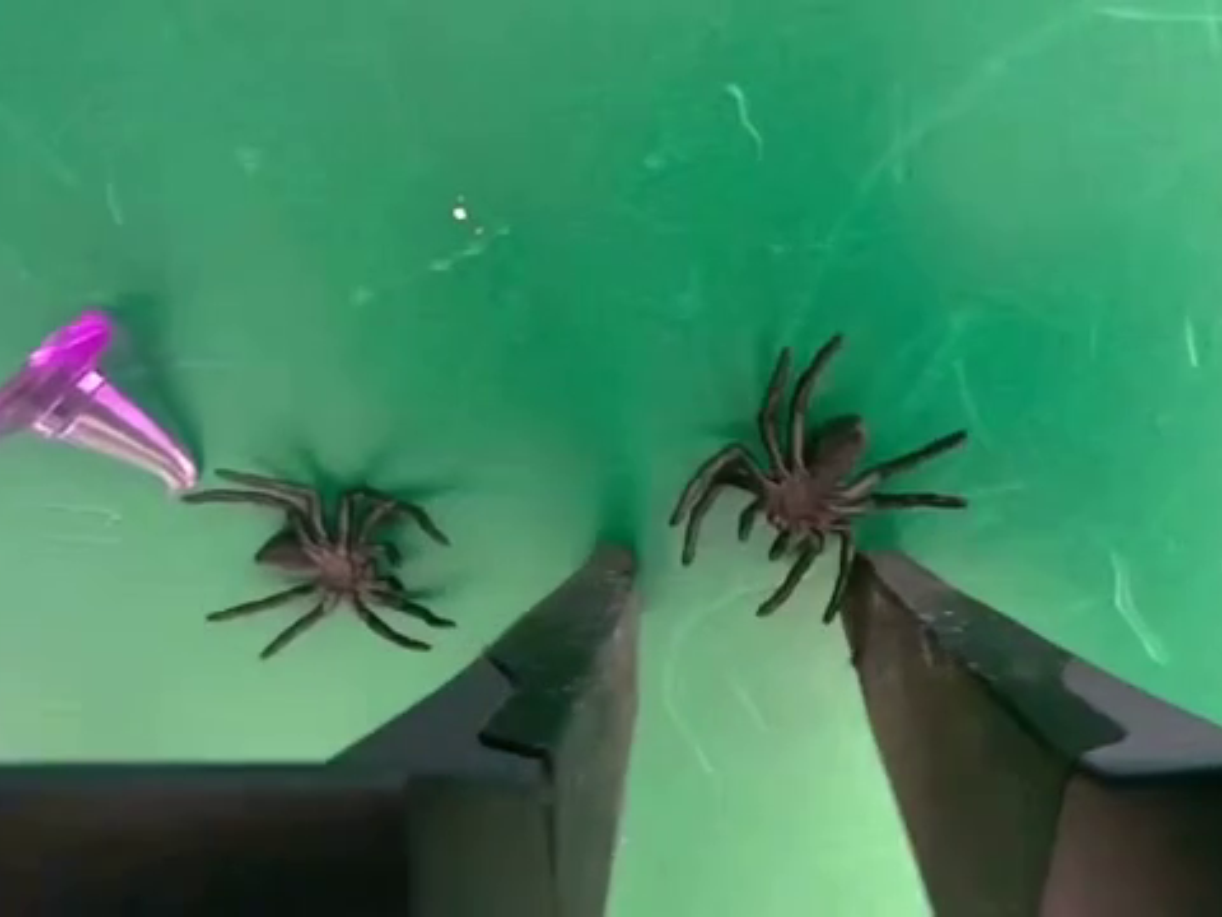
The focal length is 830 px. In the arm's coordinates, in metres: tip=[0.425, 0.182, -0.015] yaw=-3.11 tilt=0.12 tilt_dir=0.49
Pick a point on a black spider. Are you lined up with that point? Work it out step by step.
Black spider: pixel (808, 482)
Spot straight below the gripper: (771, 599)
Gap right in the image ≈ 0.004 m
Gap up in the image ≈ 0.018 m
Image right, in the arm's axes = (cos(yaw), sin(yaw)) = (cos(-3.11), sin(-3.11)) = (-1.000, -0.032)
Image up, in the arm's axes = (-sin(yaw), cos(yaw)) = (0.032, -1.000)
Move = gap right × image right + gap up × image up = 0.004 × (-1.000, -0.032) + 0.018 × (0.032, -1.000) = (-0.003, -0.018) m
Goal = tip + move = (0.425, 0.182) + (-0.003, -0.018) = (0.422, 0.164) m
Distance to move = √((-0.003)² + (-0.018)²) = 0.018 m
Lined up (within 0.02 m)? 0.018 < 0.02, so yes
